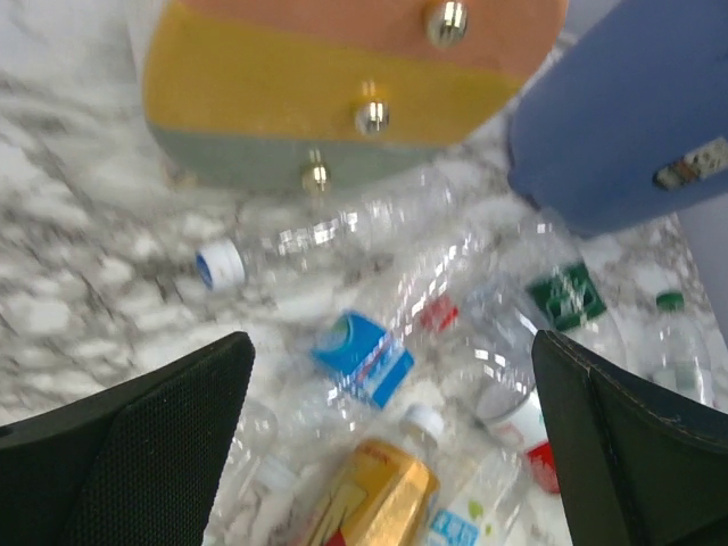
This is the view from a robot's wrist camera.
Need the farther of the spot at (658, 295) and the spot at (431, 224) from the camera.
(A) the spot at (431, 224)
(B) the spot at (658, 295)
B
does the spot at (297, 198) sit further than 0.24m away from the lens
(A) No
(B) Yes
B
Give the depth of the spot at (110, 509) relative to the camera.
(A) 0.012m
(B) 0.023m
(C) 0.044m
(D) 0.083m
D
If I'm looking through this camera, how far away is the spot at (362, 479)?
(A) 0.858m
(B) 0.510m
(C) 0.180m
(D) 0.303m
D
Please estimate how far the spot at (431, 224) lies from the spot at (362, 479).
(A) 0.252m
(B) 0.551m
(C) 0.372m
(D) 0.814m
A
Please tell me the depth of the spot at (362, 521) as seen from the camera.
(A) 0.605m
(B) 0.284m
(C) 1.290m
B
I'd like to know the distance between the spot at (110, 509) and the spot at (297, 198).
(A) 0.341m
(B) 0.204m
A
